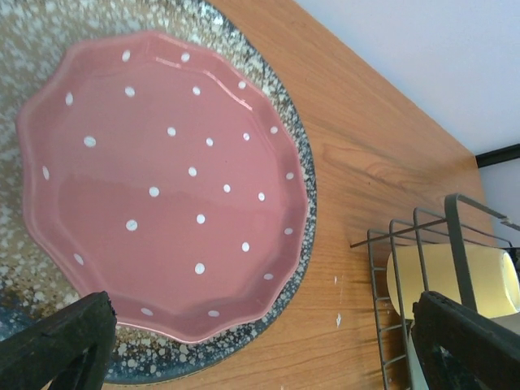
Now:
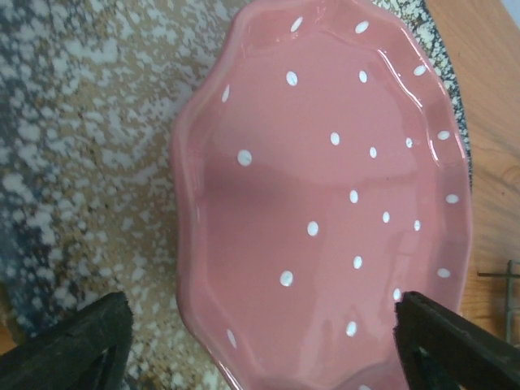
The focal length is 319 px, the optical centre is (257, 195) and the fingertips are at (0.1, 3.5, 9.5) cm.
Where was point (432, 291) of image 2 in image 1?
[280, 246]
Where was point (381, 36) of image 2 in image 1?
[204, 62]
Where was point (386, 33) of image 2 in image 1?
[207, 61]
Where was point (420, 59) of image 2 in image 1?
[239, 77]
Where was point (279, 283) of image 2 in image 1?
[125, 228]
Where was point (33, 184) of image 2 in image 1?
out of view
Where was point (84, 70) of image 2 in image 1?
out of view
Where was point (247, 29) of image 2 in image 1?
[77, 58]
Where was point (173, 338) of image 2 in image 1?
[36, 267]
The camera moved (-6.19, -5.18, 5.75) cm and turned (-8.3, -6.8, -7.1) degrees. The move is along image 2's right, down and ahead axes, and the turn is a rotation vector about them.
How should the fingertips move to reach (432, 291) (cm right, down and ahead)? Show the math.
In image 1: (280, 246)
Lens distortion: small
Without the rotation = (280, 246) rotated by (8.3, 6.8, 7.1) degrees = (314, 205)
Shift in x = 314 - 432 = -118 px
Pixels from centre = 314 - 257 = 57 px
Depth = (focal length * move right - pixels from centre * move ahead) / shift = (319 * (-6.19) - 57 * 5.75) / (-118) = (-1974.61 - 327.75) / (-118) = -2302.36 / (-118) = 19.5 cm
Right of the camera = (x - centre x) * depth / focal length = (432 - 257) * 19.5 / 319 = 10.7 cm
Down from the camera = (y - centre y) * depth / focal length = (291 - 195) * 19.5 / 319 = 5.9 cm
From the fingertips = (right, down, depth) - fingertips = (10.7, 5.9, 19.5) - (0.1, 3.5, 9.5) = (10.6, 2.4, 10.0) cm
Would the fingertips close on that exact spot? no
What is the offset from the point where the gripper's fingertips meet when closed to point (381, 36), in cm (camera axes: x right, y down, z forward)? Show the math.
In image 1: (204, 62)
Lens distortion: small
Without the rotation = (204, 62) rotated by (8.3, 6.8, 7.1) degrees = (261, 2)
Shift in x = 261 - 381 = -120 px
Pixels from centre = 261 - 257 = 4 px
Depth = (focal length * move right - pixels from centre * move ahead) / shift = (319 * (-6.19) - 4 * 5.75) / (-120) = (-1974.61 - 23) / (-120) = -1997.61 / (-120) = 16.6 cm
Right of the camera = (x - centre x) * depth / focal length = (381 - 257) * 16.6 / 319 = 6.5 cm
Down from the camera = (y - centre y) * depth / focal length = (36 - 195) * 16.6 / 319 = -8.3 cm
From the fingertips = (right, down, depth) - fingertips = (6.5, -8.3, 16.6) - (0.1, 3.5, 9.5) = (6.4, -11.8, 7.1) cm
Would the fingertips close on that exact spot? no
